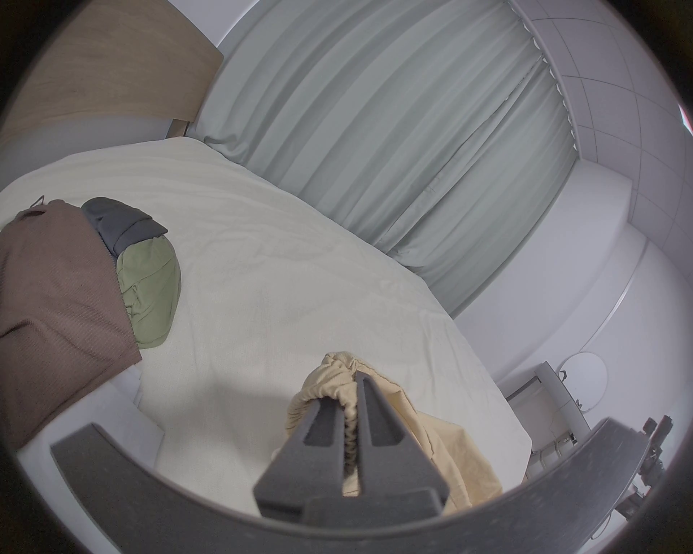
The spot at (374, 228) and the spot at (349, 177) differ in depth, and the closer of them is the spot at (349, 177).
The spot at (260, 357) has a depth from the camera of 0.23 m.
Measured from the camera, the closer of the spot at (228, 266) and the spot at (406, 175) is the spot at (228, 266).
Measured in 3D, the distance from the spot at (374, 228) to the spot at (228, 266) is 1.11 m.
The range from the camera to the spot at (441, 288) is 1.70 m.
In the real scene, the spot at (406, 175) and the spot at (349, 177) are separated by 0.37 m, point to point.
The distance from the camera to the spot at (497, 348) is 1.49 m.
